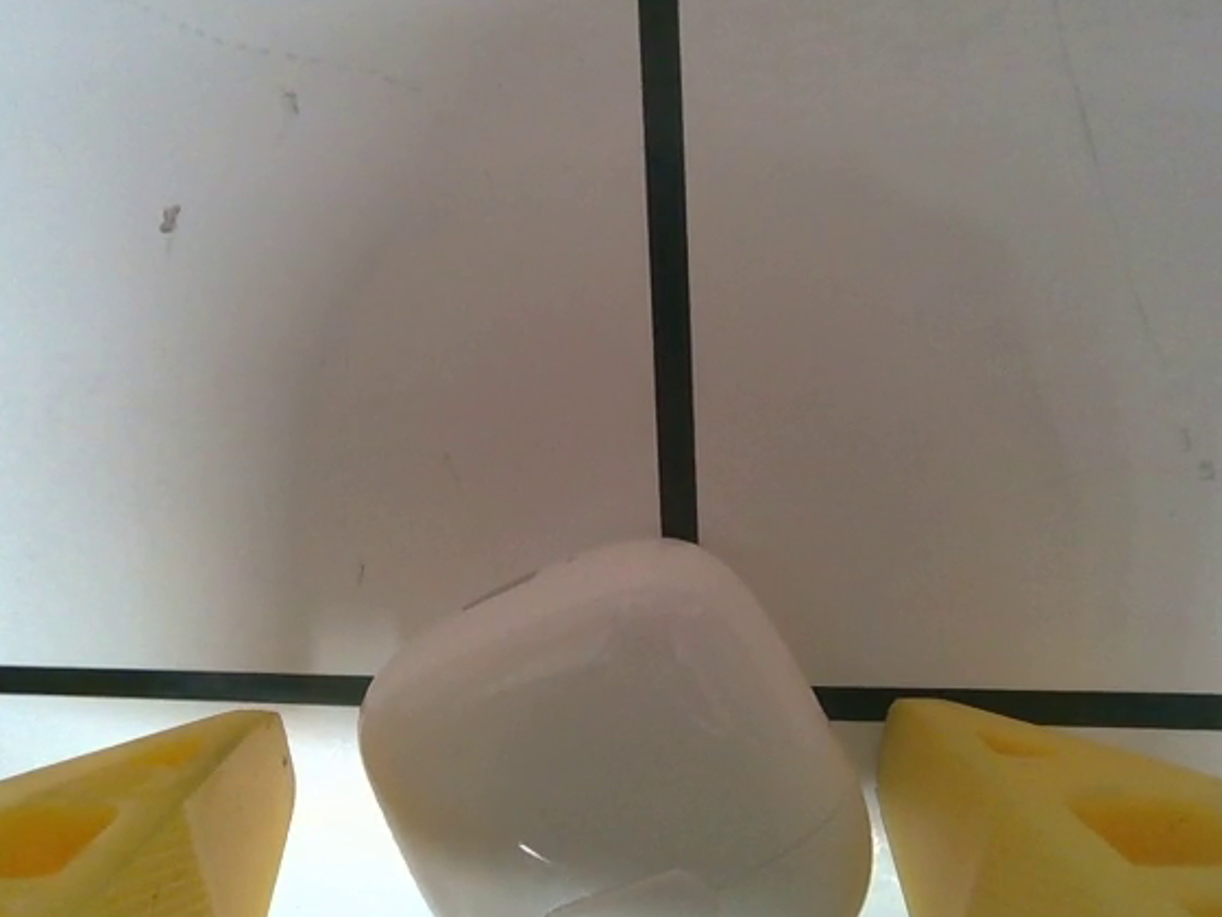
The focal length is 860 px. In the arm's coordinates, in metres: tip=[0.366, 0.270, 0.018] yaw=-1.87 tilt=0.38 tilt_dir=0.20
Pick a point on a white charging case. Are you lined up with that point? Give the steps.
White charging case: at (602, 756)
Going straight down, the gripper lands at: (584, 751)
Gap right in the picture ≈ 0.004 m
Gap up in the picture ≈ 0.005 m
Picture right, in the arm's axes = (cos(yaw), sin(yaw)) = (cos(-1.87), sin(-1.87)) = (-0.295, -0.956)
Picture up, in the arm's axes = (-sin(yaw), cos(yaw)) = (0.956, -0.295)
Move = gap right × picture right + gap up × picture up = 0.004 × (-0.295, -0.956) + 0.005 × (0.956, -0.295) = (0.004, -0.005) m
Goal = tip + move = (0.366, 0.270) + (0.004, -0.005) = (0.370, 0.265) m
Distance to move = √(0.004² + (-0.005)²) = 0.006 m
Lined up (within 0.02 m)? 0.006 < 0.02, so yes
